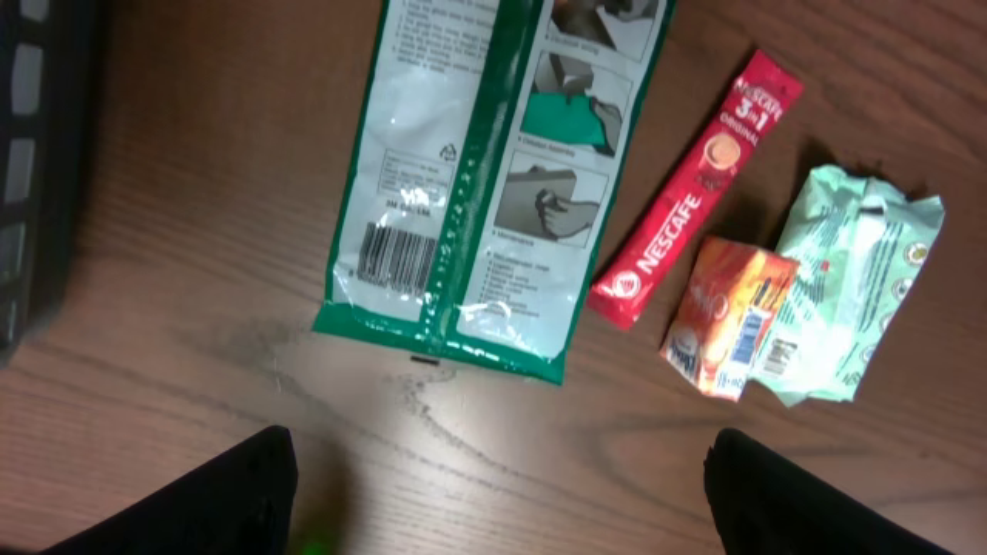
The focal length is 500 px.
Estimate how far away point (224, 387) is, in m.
0.28
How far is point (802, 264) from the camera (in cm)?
26.2
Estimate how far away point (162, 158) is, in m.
0.25
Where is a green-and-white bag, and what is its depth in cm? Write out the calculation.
Pixel: (486, 170)
Edges: (356, 139), (614, 194)
Size in the image = √((614 - 356)² + (194 - 139)²) = 264 px
Actual size ≈ 13.1 cm
Distance from the camera = focal length × actual size / size in the image = 500 × 13.1 / 264 = 24.8 cm
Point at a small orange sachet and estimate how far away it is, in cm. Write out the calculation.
Pixel: (727, 315)
Edges: (696, 389), (755, 247)
Size in the image = √((755 - 696)² + (389 - 247)²) = 154 px
Actual size ≈ 7.3 cm
Distance from the camera = focal length × actual size / size in the image = 500 × 7.3 / 154 = 23.7 cm
